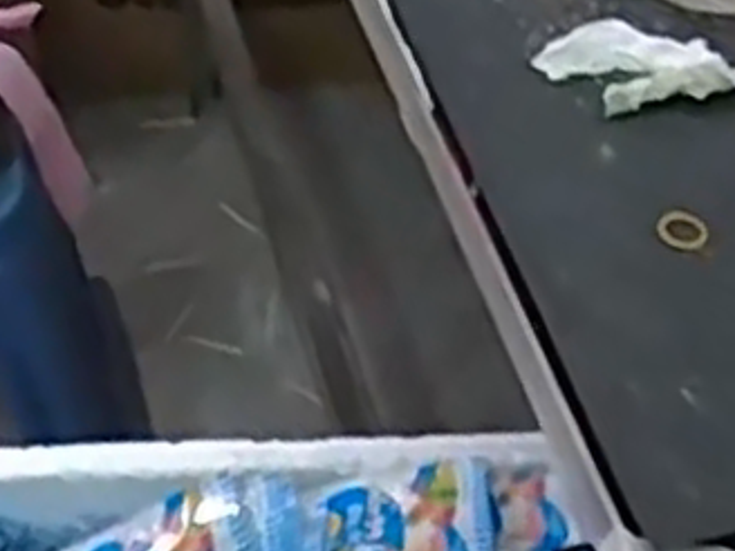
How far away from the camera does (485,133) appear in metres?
0.669

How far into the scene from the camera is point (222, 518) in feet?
2.081

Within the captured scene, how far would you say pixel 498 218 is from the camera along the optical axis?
0.622 meters

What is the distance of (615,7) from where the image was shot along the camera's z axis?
762 mm

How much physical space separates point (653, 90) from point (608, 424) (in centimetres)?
21.9

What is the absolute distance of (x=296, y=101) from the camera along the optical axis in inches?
66.41

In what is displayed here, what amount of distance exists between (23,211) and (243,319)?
0.536 m

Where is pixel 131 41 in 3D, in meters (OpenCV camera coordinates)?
(-0.276, -0.276, 1.738)

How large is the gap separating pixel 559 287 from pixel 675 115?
0.146 meters

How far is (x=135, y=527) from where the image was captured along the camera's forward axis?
648mm

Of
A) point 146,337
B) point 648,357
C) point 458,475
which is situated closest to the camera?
point 648,357

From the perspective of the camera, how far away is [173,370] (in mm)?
1516

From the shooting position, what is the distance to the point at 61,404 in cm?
115.0

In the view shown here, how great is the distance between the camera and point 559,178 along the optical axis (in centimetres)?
64.7

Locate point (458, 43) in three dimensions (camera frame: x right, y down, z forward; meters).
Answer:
(0.046, -0.117, 0.728)

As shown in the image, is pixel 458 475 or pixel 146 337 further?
pixel 146 337

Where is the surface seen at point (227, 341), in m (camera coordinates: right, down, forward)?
(-0.145, 0.070, 1.523)

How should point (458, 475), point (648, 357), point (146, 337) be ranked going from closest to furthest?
point (648, 357) < point (458, 475) < point (146, 337)

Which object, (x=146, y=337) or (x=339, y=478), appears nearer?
(x=339, y=478)

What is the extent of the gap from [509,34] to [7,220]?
1.408 ft

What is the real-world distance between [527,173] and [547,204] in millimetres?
23

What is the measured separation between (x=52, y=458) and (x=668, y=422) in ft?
1.058
